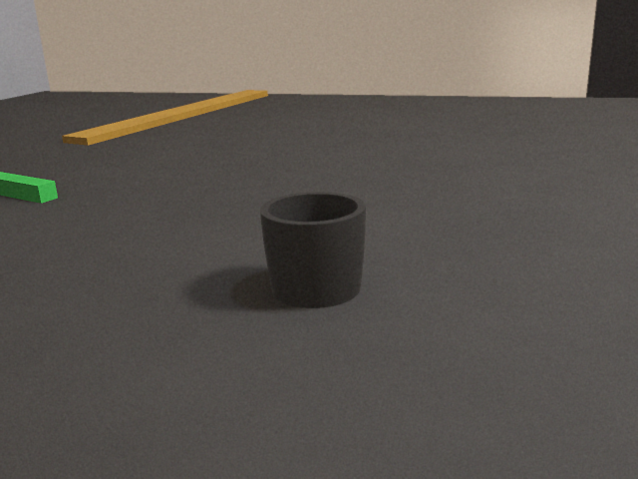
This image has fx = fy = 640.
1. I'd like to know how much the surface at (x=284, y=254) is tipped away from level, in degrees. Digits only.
87
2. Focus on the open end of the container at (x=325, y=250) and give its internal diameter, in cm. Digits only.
3.4
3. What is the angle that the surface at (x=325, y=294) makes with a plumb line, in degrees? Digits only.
6
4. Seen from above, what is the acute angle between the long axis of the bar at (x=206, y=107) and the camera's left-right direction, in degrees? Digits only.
62
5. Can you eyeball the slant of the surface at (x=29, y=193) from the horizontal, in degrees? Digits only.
90
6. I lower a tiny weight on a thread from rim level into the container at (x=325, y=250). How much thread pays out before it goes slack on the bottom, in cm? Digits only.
3.1
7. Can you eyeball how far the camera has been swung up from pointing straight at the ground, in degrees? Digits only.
69
